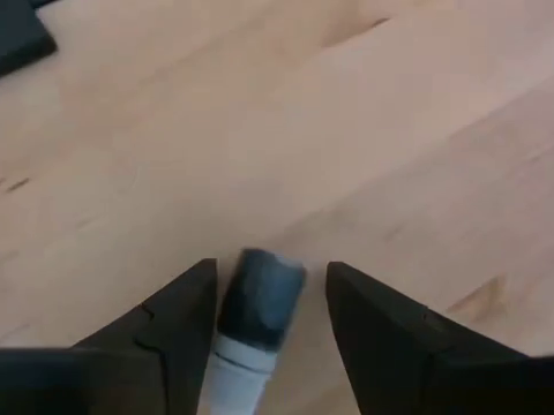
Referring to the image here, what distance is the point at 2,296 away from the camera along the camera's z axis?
10.0cm

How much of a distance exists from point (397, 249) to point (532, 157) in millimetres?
60

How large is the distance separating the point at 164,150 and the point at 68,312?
5.6cm

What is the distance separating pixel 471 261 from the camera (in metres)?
0.125

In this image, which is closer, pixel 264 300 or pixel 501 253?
pixel 264 300

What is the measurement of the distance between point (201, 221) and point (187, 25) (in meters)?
0.067

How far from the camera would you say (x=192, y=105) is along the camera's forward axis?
12.0 cm

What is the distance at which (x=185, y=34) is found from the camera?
0.124 metres

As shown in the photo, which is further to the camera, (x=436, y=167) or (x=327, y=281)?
(x=436, y=167)

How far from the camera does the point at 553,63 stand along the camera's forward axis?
5.72 inches

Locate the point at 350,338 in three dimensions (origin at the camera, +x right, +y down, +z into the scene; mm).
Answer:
(17, 31, 90)

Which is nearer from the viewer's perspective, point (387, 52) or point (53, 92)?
point (53, 92)

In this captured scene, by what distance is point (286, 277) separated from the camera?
0.102 metres

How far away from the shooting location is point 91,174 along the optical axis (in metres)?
0.110

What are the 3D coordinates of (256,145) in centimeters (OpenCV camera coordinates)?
(-0.7, -2.0, 12.1)

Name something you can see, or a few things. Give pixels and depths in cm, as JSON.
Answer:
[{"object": "small grey-capped vial", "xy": [264, 292], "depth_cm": 10.0}]

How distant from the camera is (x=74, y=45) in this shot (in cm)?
11.7

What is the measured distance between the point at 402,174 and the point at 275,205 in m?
0.044
